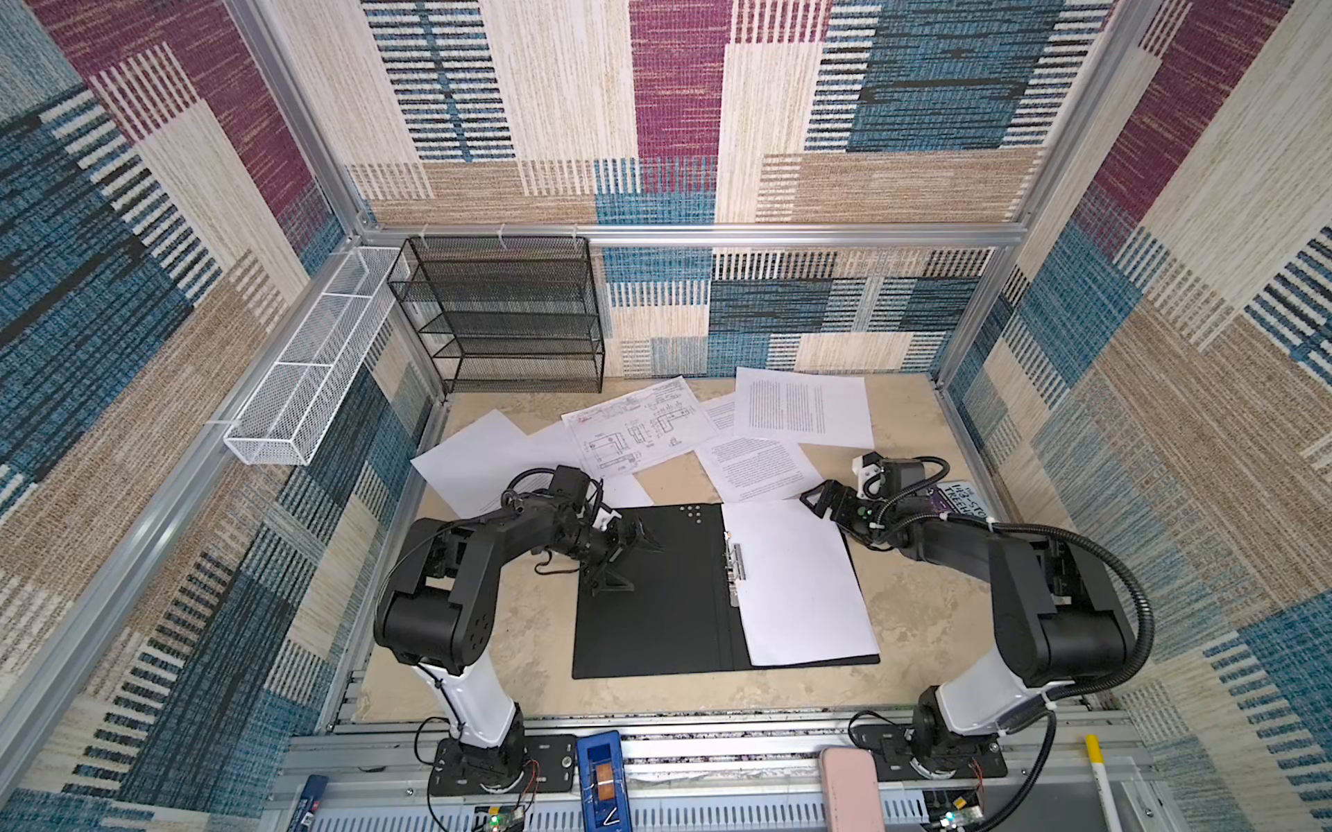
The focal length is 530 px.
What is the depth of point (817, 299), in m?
1.122
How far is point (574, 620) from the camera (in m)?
0.883
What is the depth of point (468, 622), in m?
0.481
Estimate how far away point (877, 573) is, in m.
0.931
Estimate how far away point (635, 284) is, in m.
1.081
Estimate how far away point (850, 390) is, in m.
1.213
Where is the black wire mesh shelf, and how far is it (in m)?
(494, 314), 1.128 m
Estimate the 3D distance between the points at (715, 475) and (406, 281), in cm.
67.9
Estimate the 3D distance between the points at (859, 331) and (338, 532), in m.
1.098
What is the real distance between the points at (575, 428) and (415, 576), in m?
0.675
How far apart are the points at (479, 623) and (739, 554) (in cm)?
52.5
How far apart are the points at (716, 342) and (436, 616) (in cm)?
87.1
